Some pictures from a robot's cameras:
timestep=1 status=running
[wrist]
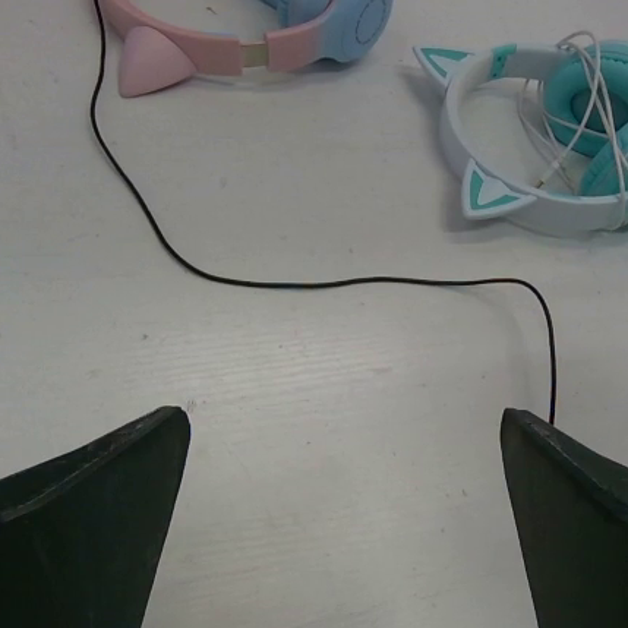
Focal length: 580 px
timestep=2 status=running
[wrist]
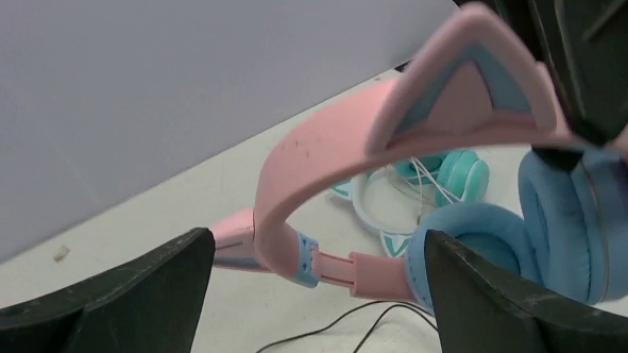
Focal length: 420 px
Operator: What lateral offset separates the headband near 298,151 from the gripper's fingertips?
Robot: Left 0.7 centimeters
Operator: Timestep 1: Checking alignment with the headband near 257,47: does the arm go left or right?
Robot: Left
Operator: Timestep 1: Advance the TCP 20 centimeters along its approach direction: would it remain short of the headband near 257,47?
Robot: Yes
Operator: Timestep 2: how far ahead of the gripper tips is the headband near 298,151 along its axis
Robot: Approx. 2.1 centimeters
